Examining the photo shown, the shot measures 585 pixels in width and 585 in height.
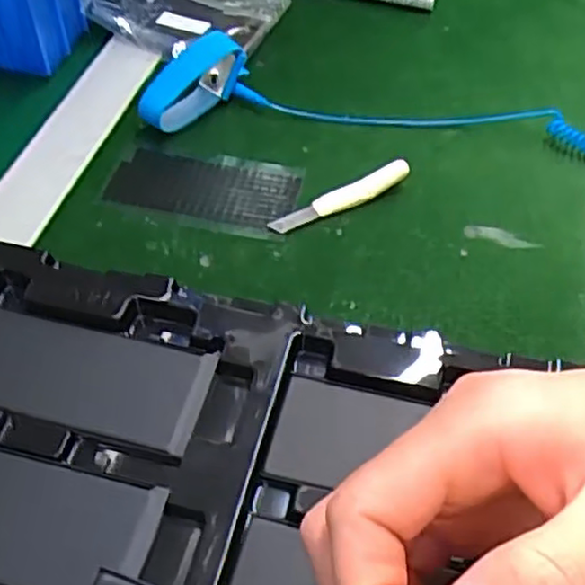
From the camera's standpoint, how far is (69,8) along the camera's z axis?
46.8 centimetres

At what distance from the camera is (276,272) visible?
1.198 ft

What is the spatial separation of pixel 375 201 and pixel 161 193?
0.396 feet

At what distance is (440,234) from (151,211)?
0.16m

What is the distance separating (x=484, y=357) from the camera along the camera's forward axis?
27.9 cm

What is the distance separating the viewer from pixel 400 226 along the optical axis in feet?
1.28

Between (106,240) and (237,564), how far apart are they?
20.0cm

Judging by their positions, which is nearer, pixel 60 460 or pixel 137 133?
pixel 60 460

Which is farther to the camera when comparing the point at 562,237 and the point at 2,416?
the point at 562,237

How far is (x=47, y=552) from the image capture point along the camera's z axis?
0.23 m

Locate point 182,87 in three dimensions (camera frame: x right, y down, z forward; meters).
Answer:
(-0.065, -0.122, 0.424)

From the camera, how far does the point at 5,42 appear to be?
1.439 feet

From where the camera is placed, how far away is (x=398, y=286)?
36.3 centimetres

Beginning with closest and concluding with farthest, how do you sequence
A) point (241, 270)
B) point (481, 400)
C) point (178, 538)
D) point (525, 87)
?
point (481, 400) < point (178, 538) < point (241, 270) < point (525, 87)

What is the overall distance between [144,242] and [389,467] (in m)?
0.25

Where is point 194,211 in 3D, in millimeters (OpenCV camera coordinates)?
(-54, -45, 394)

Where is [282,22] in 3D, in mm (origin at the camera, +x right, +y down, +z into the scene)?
(-7, -186, 493)

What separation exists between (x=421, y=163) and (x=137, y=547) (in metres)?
0.28

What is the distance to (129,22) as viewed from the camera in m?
0.47

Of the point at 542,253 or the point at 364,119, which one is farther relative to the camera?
the point at 364,119

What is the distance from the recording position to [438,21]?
0.51m

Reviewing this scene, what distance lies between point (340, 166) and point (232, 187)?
65 millimetres

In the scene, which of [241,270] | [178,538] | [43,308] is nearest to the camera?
[178,538]
